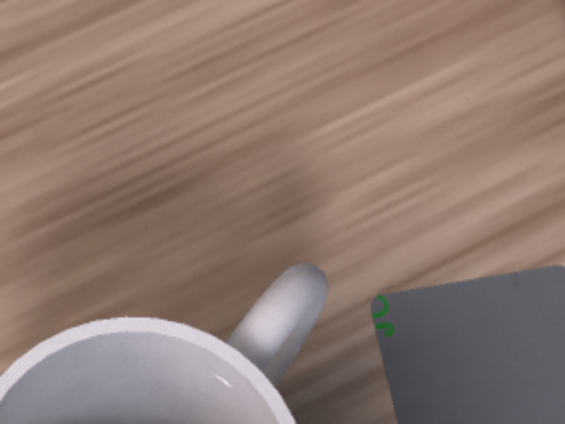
For this image, determine the depth of the spot at <139, 172>. Report lengths in centimeters. Round it. Answer in a sentence. -> The camera sees the spot at <139, 172> at a depth of 46 cm.
How far back from the lens is the spot at <552, 407>? Report lengths in centimeters. Round it. Tell me briefly. -> The spot at <552, 407> sits 45 cm from the camera.
Estimate depth: the spot at <480, 231>. Report lengths in centimeters. Round it. Answer in a sentence. -> The range from the camera to the spot at <480, 231> is 47 cm.
Estimate the distance that separates the spot at <145, 185> and the spot at <284, 80>. Report lengths in centimeters. Round it. Answer in a sentence. -> The direct distance between the spot at <145, 185> and the spot at <284, 80> works out to 5 cm.
Give me the depth of the spot at <145, 185>. Report lengths in centimeters. Round it. Answer in a sentence. -> From the viewpoint of this photo, the spot at <145, 185> is 46 cm away.
